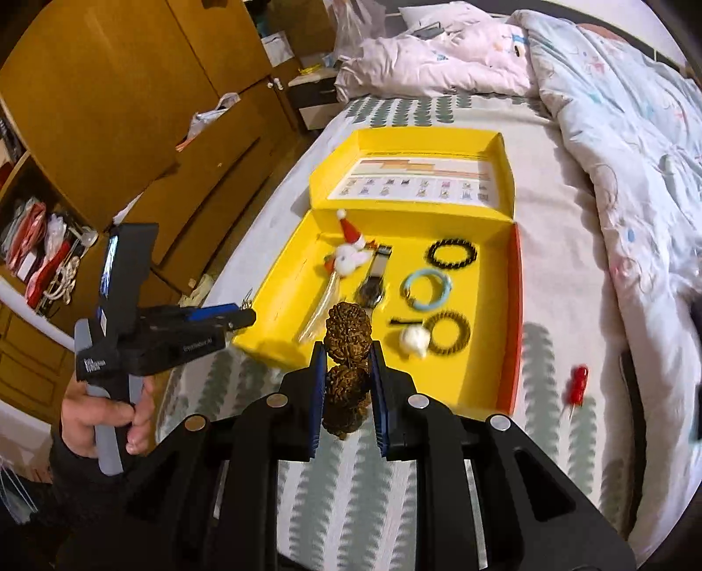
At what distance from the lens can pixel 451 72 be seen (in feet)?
1.980

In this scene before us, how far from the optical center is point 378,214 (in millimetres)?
405

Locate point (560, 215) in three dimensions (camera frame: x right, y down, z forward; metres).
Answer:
(0.363, -0.113, 0.346)

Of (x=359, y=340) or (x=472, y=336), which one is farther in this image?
(x=472, y=336)

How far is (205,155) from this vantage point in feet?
2.904

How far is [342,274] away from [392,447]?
32.5 cm

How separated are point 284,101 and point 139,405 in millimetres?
1763

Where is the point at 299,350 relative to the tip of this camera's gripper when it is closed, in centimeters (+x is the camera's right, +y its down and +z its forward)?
(-6.5, 5.5, 22.5)

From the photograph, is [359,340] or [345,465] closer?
[359,340]

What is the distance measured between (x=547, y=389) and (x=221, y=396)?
437 millimetres

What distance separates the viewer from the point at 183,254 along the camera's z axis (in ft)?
3.119

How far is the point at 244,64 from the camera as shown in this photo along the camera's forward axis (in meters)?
1.026

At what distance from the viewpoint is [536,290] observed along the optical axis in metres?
0.303

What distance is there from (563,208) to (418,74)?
0.604 metres

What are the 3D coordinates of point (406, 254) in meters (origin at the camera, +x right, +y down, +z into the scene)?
(0.089, -0.041, 0.398)

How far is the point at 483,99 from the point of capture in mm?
600

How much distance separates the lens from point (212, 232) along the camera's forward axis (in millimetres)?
1072

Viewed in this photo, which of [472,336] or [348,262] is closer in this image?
[472,336]

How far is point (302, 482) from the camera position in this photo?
262mm

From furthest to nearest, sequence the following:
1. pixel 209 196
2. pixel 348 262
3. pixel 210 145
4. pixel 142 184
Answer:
pixel 209 196
pixel 210 145
pixel 142 184
pixel 348 262

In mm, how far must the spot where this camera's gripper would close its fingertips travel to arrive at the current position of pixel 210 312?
176

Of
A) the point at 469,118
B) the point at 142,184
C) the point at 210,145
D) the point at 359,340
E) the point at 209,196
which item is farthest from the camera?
the point at 209,196

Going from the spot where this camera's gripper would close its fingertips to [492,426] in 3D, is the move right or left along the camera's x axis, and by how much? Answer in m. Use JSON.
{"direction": "right", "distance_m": 0.039}

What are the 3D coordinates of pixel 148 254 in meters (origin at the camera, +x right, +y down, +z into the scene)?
(-0.132, -0.018, 0.146)

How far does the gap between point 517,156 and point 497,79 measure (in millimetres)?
400

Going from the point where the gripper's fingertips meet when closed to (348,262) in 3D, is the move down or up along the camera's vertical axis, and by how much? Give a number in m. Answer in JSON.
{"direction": "up", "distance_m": 0.063}

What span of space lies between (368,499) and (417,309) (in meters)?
0.242
